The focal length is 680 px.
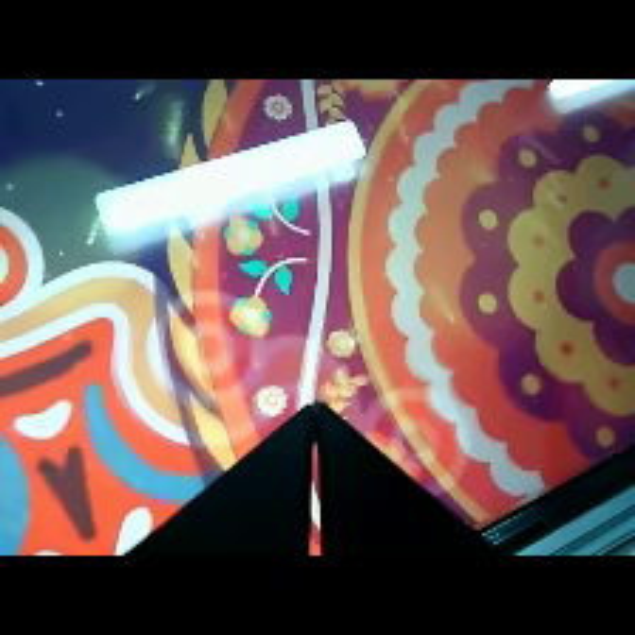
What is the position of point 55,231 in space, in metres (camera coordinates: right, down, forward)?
(-0.173, -0.070, 0.490)

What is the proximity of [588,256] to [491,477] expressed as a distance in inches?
8.41

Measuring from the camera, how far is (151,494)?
478mm

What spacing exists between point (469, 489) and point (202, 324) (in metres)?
0.246

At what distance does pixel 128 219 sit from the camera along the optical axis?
0.504m

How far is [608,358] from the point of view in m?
0.585

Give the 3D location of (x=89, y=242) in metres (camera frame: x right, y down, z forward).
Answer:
(-0.150, -0.063, 0.494)

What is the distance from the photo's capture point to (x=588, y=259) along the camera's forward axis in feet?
1.951

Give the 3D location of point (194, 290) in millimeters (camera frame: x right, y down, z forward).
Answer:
(-76, -28, 507)

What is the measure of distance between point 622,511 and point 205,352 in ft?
1.218

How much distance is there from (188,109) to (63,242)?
0.143m

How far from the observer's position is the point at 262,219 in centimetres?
53.0

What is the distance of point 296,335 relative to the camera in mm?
522

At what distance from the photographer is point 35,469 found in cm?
46.1

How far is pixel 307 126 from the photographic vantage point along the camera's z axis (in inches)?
21.80

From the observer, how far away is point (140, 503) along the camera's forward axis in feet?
1.558

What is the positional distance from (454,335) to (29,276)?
32.9 cm

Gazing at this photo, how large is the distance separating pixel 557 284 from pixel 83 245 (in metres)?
0.389
